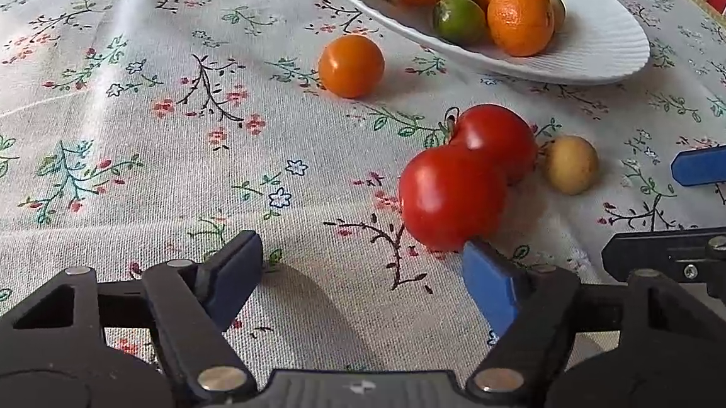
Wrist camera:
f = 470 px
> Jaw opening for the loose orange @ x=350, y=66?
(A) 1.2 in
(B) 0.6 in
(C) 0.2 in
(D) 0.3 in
(A)
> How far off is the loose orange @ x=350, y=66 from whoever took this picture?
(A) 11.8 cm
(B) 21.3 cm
(B)
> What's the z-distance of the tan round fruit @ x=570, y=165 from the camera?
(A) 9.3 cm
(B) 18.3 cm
(B)
